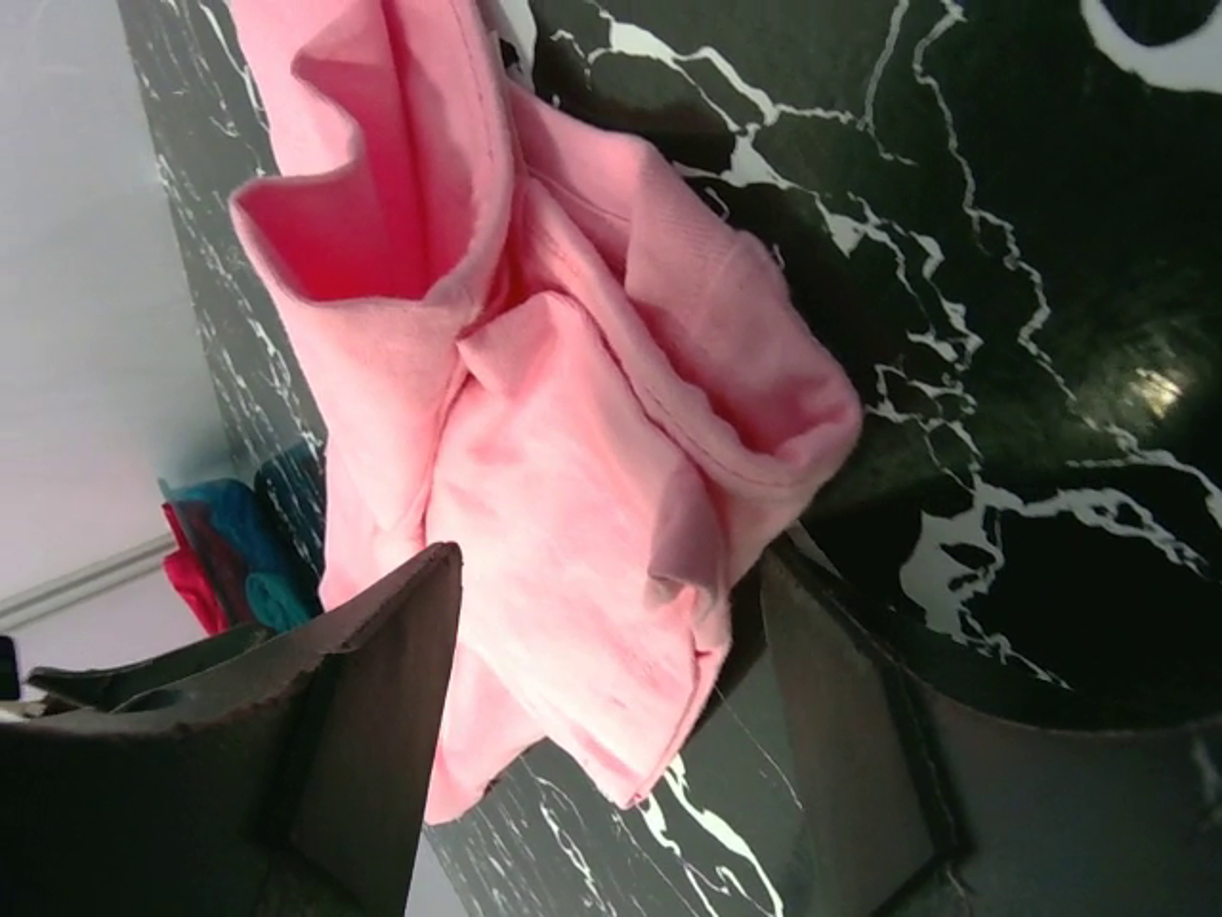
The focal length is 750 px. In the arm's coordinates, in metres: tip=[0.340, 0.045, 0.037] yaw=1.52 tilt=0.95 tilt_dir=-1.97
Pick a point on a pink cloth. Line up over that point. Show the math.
Pink cloth: pixel (569, 381)
Spot straight below the gripper: (711, 511)
Gap right in the picture ≈ -0.021 m
Gap up in the picture ≈ 0.030 m
Picture right, in the arm's axes = (cos(yaw), sin(yaw)) = (cos(1.52), sin(1.52)) = (0.051, 0.999)
Picture up, in the arm's axes = (-sin(yaw), cos(yaw)) = (-0.999, 0.051)
Move = gap right · picture right + gap up · picture up = -0.021 · (0.051, 0.999) + 0.030 · (-0.999, 0.051) = (-0.031, -0.019) m
Goal = tip + move = (0.340, 0.045) + (-0.031, -0.019) = (0.309, 0.026) m
Length of the move = √((-0.031)² + (-0.019)²) = 0.036 m
Lined up before moving (within 0.02 m)? 0.036 ≥ 0.02, so no
